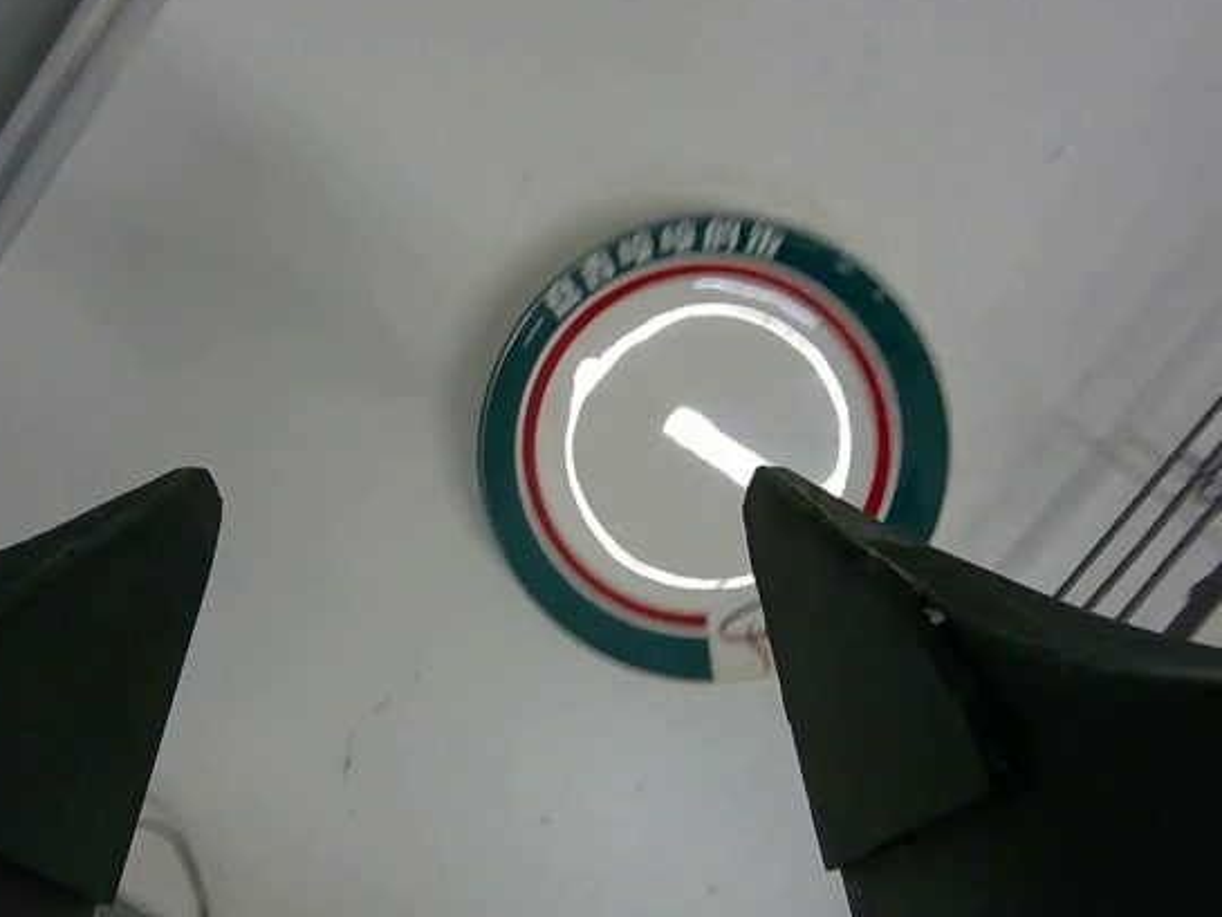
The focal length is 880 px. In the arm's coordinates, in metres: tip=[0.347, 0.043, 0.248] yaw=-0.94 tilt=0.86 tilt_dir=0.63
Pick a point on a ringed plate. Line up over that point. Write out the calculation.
Ringed plate: pixel (714, 447)
Going straight down, the gripper lands at: (497, 418)
Gap right in the image: about 0.094 m
Gap up in the image: about -0.014 m
Image right, in the arm's axes = (cos(yaw), sin(yaw)) = (cos(-0.94), sin(-0.94)) = (0.590, -0.808)
Image up, in the arm's axes = (-sin(yaw), cos(yaw)) = (0.808, 0.590)
Move = gap right * image right + gap up * image up = 0.094 * (0.590, -0.808) + (-0.014) * (0.808, 0.590) = (0.044, -0.084) m
Goal = tip + move = (0.347, 0.043) + (0.044, -0.084) = (0.391, -0.041) m
Distance to move = sqrt(0.044^2 + (-0.084)^2) = 0.095 m
Lined up before the move (within 0.02 m)? 0.095 >= 0.02, so no
